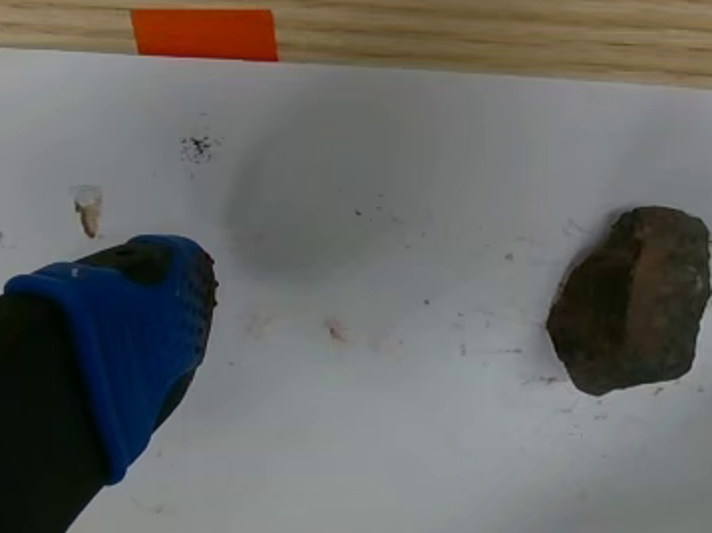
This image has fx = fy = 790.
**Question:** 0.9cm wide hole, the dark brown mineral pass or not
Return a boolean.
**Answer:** false

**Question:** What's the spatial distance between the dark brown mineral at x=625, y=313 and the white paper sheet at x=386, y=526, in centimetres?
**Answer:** 7.0

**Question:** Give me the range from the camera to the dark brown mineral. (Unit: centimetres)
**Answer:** 10.6

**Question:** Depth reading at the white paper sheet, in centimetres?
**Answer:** 14.9

